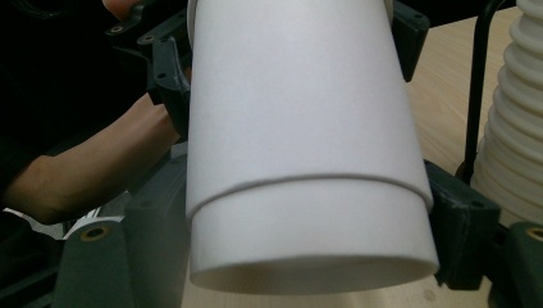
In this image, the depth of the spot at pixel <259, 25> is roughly 76 mm.
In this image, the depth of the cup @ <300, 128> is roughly 57 mm.
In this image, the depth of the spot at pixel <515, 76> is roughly 134 mm.
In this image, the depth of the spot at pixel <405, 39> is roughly 115 mm.
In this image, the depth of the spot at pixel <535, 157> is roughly 131 mm.
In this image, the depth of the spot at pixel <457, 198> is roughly 68 mm.
